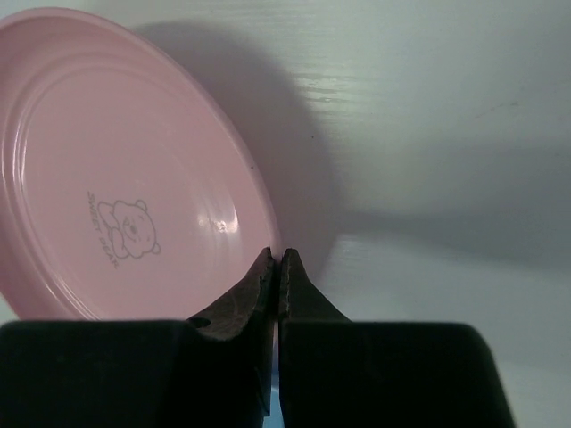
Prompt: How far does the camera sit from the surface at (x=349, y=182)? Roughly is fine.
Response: ~0.15 m.

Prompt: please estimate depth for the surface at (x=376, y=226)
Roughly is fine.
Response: ~0.15 m.

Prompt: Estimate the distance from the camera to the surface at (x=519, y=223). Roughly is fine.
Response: ~0.13 m.

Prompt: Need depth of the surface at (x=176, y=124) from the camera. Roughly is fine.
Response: ~0.15 m.

